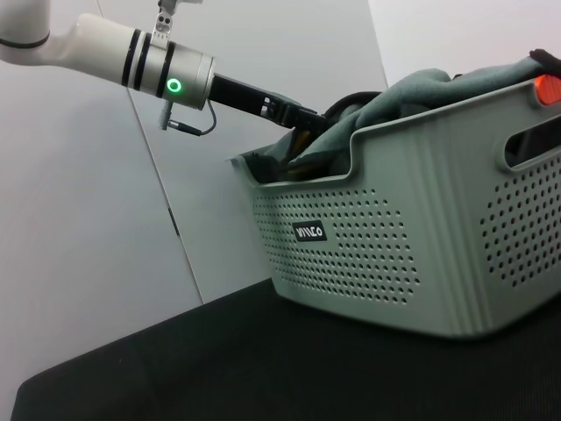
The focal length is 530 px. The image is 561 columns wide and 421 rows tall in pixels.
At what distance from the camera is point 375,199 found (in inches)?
17.48

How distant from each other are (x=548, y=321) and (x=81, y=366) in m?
0.518

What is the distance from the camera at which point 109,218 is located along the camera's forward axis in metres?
0.699

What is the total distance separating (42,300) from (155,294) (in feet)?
0.458

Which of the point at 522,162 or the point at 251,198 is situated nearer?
the point at 522,162

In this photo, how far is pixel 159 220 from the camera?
72.1cm

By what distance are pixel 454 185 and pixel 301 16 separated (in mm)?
457

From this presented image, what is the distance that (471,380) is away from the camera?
1.251 ft

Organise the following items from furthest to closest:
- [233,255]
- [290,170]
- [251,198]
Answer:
[233,255] > [251,198] > [290,170]

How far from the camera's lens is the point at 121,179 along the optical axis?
0.698 meters

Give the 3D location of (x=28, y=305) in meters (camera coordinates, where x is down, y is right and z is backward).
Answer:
(0.118, -0.326, -0.677)

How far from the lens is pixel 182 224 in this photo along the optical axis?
0.732 meters

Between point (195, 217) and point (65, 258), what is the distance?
0.570ft

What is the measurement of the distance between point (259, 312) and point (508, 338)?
305mm

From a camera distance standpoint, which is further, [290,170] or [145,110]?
[145,110]

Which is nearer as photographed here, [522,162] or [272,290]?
[522,162]

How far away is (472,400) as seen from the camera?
0.356m

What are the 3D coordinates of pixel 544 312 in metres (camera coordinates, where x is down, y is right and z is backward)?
(0.085, 0.219, -0.454)

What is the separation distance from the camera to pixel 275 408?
414 mm

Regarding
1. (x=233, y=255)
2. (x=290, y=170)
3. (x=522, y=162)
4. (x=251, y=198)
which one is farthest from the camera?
(x=233, y=255)

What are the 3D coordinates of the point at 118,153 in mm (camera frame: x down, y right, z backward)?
(-76, -218, -692)

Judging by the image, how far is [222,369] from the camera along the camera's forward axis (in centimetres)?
51.2

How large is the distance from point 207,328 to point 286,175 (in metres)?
0.230
